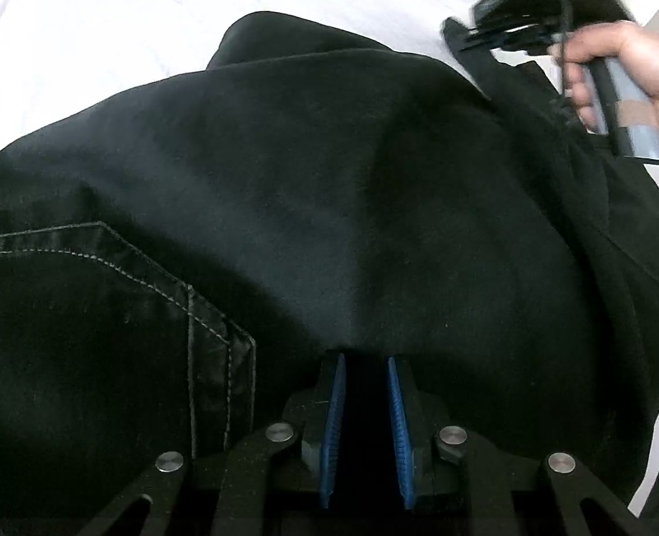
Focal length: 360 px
- How much distance separates the camera from the surface at 265,119, in mm? Roughly is fine.
- 147 mm
- How far back from the lens is the surface at 137,136, in mm? Roughly is fine.
- 133 mm
- Which has the larger distance to the camera, the surface at 149,233 or the surface at 333,405?
- the surface at 149,233
- Which has more distance from the camera: the surface at 415,401 or the surface at 309,324?
- the surface at 309,324
- At what distance from the camera does the surface at 346,278 appear, in mm? Roughly is fine.
- 124 mm
- Using depth, how far is the surface at 265,119 from the surface at 333,405, in mm? Roughly is fine.
- 120 mm
